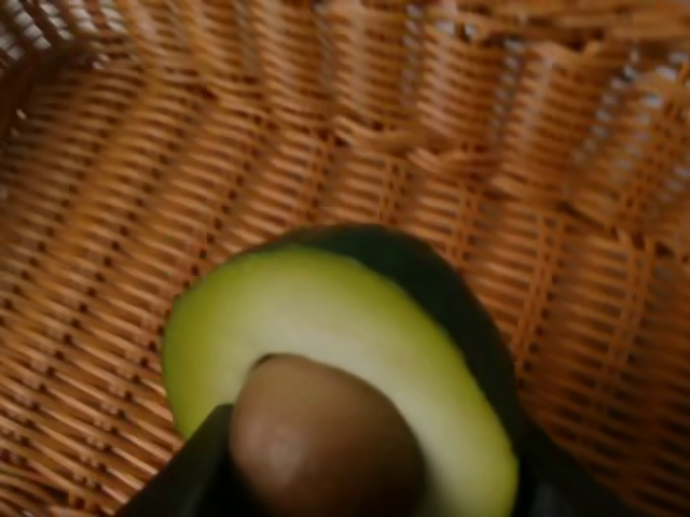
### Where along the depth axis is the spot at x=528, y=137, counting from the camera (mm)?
172 mm or so.

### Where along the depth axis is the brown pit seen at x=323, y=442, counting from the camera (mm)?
83 mm or so.

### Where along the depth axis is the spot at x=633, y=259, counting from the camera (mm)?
170 mm or so.

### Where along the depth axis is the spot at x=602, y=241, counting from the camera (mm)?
173 mm or so.

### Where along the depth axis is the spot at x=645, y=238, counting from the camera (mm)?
171 mm or so.

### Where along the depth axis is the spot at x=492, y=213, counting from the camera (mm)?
180 mm or so.

